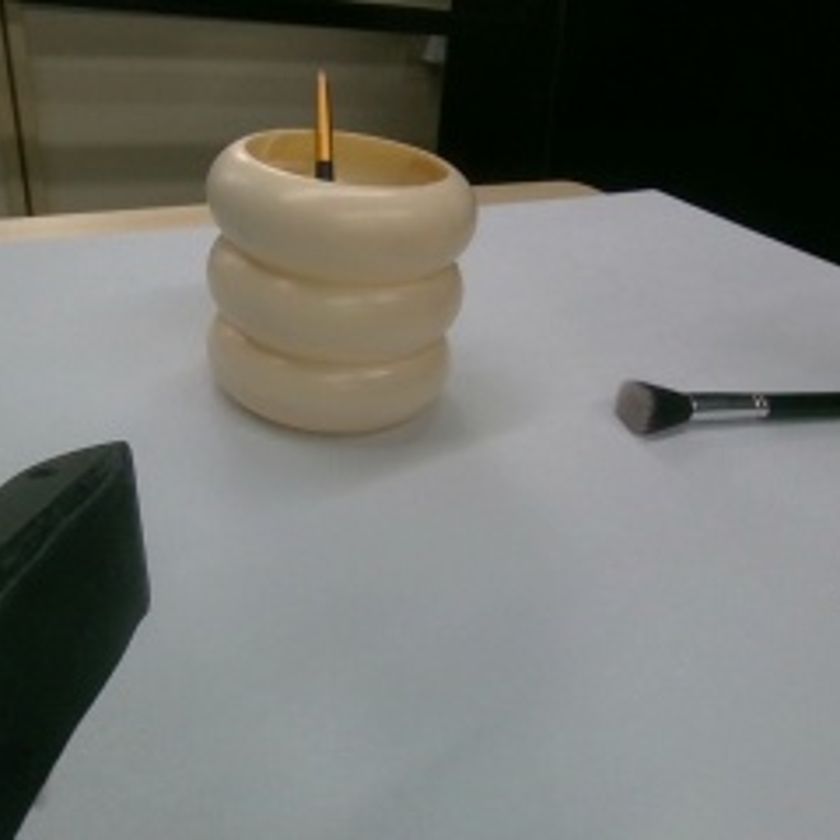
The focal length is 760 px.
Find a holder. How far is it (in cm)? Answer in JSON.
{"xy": [330, 278], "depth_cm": 26.5}
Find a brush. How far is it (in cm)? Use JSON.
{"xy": [747, 407], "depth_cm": 35.7}
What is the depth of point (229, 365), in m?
0.298
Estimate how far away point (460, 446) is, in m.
0.313
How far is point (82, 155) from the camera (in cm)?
145.4
